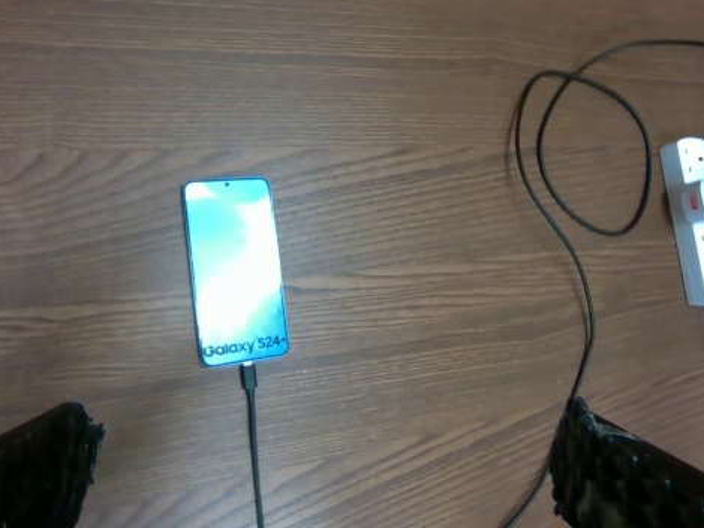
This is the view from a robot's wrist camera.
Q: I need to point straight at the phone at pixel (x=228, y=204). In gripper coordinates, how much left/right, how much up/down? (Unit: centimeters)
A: Left 9 cm and down 7 cm
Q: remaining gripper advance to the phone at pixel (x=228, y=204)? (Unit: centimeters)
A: Around 32 cm
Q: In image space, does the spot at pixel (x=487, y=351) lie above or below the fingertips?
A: Above
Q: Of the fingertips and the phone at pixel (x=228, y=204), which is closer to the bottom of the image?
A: The fingertips
